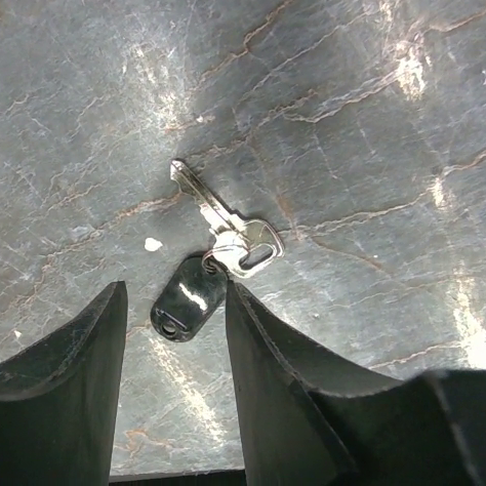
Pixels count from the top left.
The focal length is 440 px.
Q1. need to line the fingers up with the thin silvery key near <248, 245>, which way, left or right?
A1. right

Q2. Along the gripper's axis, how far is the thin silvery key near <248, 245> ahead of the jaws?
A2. around 2.2cm

